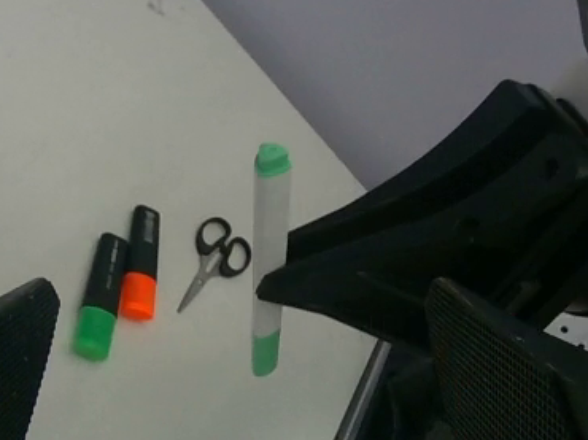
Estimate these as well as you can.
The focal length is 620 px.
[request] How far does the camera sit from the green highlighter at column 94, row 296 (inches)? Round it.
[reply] I'd say 17 in.
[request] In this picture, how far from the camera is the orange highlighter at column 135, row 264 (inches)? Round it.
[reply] Roughly 19 in from the viewpoint.
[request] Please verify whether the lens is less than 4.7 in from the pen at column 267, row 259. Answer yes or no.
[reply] No.
